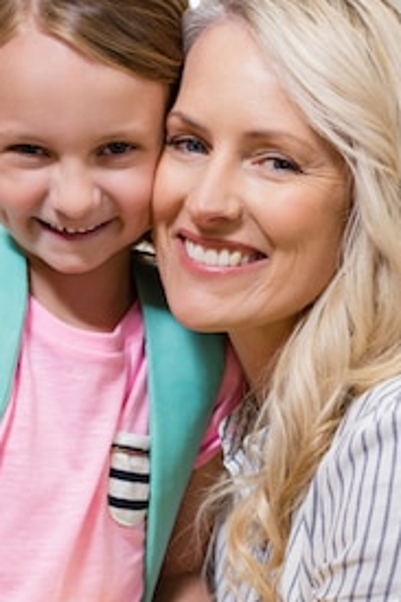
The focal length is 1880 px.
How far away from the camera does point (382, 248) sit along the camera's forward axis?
4.19ft

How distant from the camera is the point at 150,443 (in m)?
1.35

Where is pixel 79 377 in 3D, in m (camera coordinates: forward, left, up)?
(1.35, 0.09, -0.05)

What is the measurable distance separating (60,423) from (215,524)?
0.59ft

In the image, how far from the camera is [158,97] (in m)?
1.32

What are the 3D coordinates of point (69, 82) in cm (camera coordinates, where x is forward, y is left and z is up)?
(127, 9, 15)

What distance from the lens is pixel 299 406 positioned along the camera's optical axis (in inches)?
50.5

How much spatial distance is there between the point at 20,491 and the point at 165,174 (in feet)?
0.80

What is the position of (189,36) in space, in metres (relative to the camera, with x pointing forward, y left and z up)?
(1.34, 0.01, 0.19)

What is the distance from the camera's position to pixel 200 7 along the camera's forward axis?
134cm

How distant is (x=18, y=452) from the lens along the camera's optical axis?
131 cm

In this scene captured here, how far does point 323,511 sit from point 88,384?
0.20 metres

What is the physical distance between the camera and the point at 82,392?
1342mm

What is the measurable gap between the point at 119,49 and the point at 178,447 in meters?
0.29

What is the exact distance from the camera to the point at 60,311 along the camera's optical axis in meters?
1.37

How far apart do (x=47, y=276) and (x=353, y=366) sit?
0.24 metres

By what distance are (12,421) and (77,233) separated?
140 millimetres

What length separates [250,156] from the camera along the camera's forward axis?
1.29 meters
